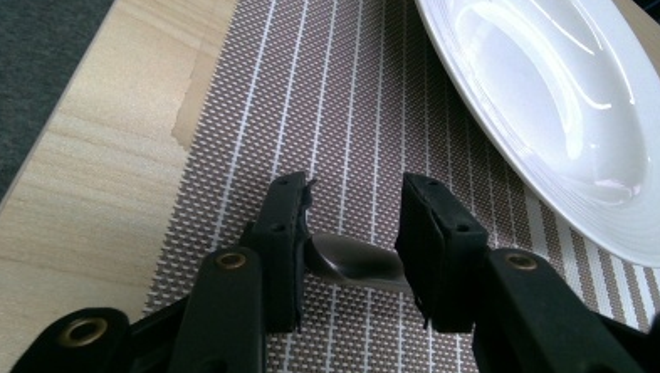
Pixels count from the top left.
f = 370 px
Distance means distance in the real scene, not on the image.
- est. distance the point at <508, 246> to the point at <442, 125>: 0.060 m.
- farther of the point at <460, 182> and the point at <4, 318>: The point at <460, 182>.
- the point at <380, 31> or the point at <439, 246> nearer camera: The point at <439, 246>.
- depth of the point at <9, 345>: 0.071 m.
